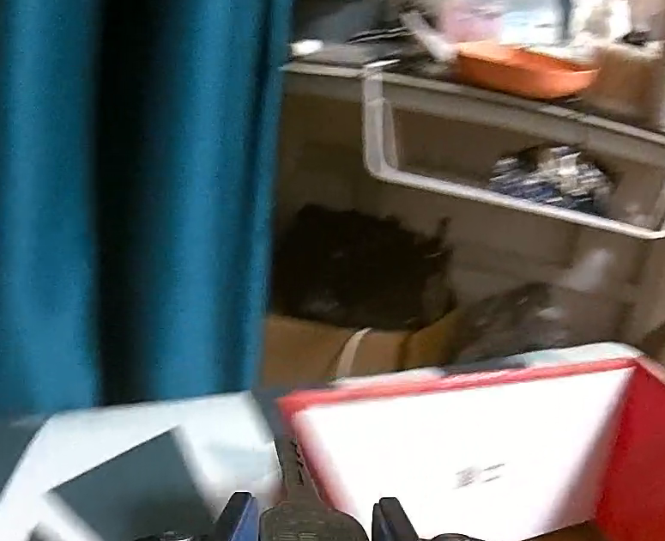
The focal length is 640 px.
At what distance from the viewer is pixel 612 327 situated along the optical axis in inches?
50.03

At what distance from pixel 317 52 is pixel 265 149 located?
0.12 metres

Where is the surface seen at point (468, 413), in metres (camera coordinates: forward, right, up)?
(0.322, 0.071, -0.073)

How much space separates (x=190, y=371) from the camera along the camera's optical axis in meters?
0.54

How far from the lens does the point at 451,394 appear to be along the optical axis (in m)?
0.32

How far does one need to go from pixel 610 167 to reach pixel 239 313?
472 millimetres

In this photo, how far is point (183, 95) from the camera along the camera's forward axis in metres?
0.45

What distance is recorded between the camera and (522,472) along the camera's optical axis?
1.146 ft

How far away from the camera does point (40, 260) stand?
16.44 inches

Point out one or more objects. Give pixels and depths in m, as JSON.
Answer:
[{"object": "key", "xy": [301, 528], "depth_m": 0.139}]

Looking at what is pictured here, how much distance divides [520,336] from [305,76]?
2.328 feet

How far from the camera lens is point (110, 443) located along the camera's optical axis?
433 millimetres

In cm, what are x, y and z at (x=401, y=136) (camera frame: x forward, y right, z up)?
(72.6, 7.8, 15.4)

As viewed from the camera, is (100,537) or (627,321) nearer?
(100,537)

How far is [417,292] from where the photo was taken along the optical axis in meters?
1.03

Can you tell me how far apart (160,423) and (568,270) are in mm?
995

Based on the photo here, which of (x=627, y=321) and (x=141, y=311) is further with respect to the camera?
(x=627, y=321)

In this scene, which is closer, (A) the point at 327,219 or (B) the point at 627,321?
(A) the point at 327,219
